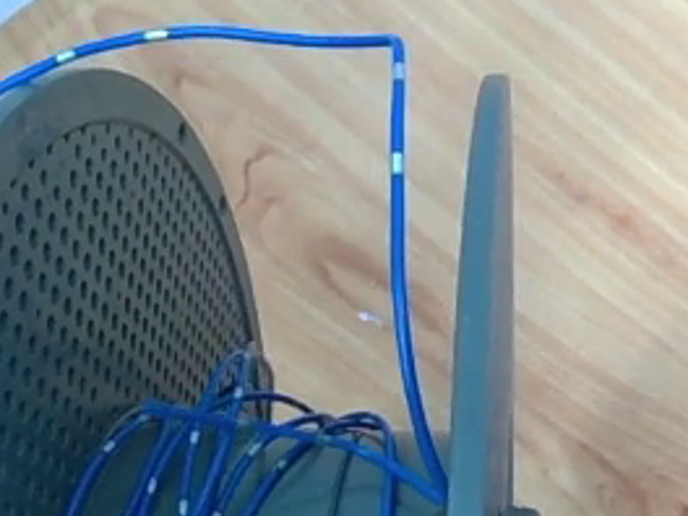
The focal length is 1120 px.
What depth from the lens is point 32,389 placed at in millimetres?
159

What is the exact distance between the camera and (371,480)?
0.560ft

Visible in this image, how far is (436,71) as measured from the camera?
1.414ft

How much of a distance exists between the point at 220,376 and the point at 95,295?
1.66 inches

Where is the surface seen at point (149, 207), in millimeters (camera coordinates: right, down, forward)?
(-31, -8, 194)

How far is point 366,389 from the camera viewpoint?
1.266ft

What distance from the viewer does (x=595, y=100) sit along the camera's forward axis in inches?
16.86

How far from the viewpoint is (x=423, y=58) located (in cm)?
43.3

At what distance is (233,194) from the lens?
0.411m

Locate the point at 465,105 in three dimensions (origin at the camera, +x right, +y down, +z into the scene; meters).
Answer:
(0.047, -0.056, 0.426)

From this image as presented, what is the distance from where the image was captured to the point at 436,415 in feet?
1.254

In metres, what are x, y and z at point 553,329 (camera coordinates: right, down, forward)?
(0.076, 0.026, 0.395)

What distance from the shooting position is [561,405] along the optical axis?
384 mm
